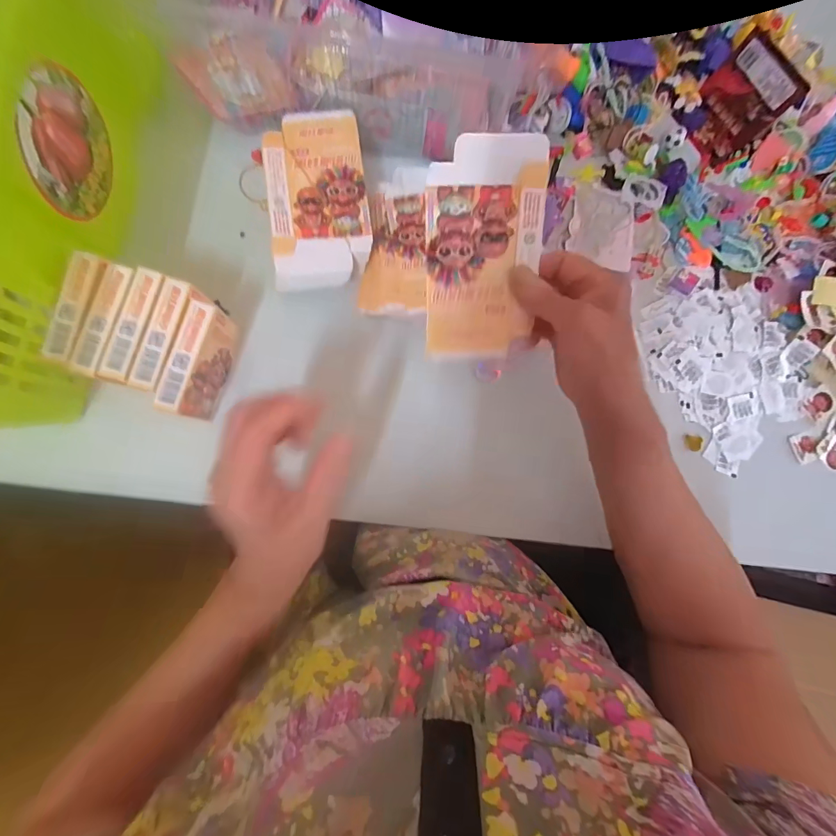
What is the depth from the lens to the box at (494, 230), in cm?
28.1
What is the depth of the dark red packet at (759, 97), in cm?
39.9
